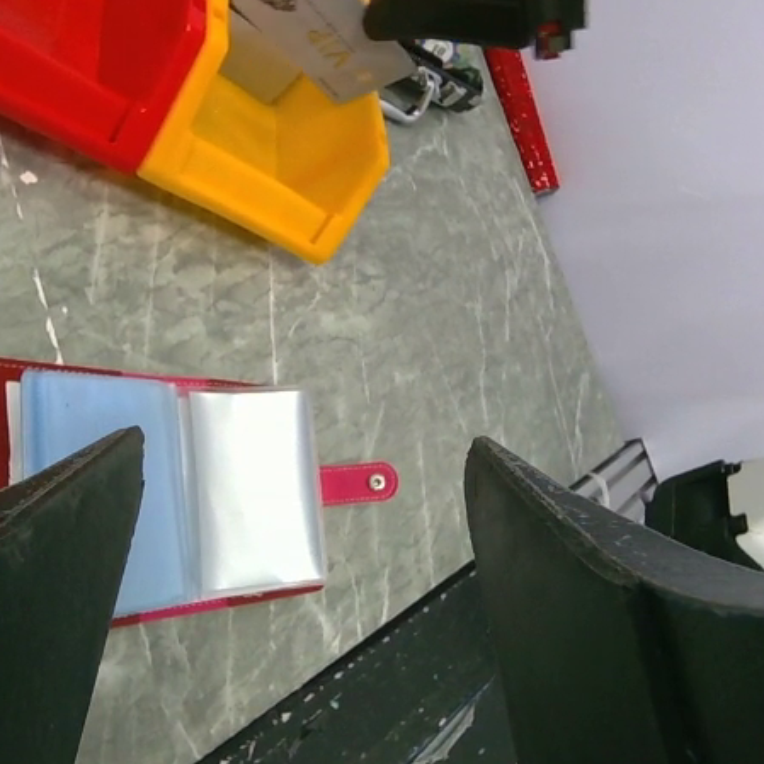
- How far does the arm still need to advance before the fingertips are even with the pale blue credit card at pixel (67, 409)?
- Around 7.0 centimetres forward.
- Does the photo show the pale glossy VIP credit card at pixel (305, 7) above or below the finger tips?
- In the photo, the pale glossy VIP credit card at pixel (305, 7) is above the finger tips.
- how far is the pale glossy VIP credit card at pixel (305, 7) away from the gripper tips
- Distance is 25.1 centimetres.
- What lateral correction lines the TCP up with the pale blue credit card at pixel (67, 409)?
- That's 9.6 centimetres to the left.
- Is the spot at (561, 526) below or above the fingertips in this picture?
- The spot at (561, 526) appears below the fingertips in the picture.
